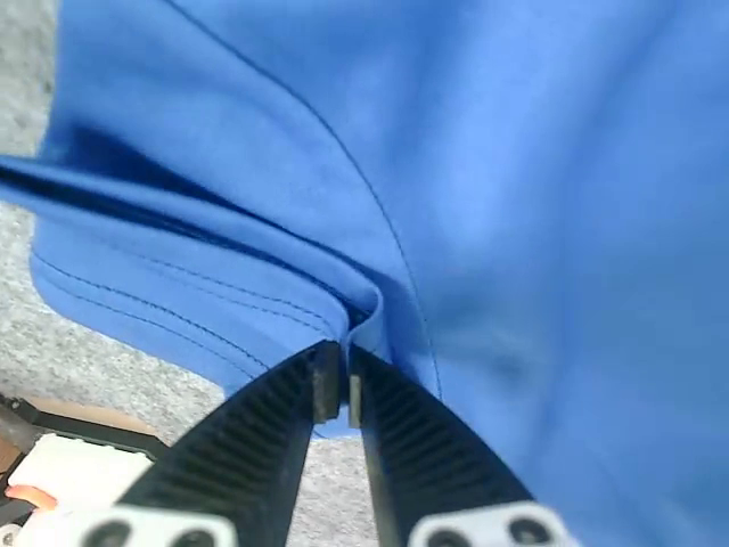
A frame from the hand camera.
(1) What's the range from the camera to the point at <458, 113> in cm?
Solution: 9.4 cm
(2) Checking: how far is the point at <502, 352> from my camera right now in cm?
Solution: 13.7 cm
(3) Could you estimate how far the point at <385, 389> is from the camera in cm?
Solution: 11.3 cm
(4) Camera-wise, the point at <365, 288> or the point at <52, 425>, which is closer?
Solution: the point at <365, 288>
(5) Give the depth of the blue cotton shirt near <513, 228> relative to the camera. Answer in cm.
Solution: 11.0 cm
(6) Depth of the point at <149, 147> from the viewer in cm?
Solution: 11.0 cm
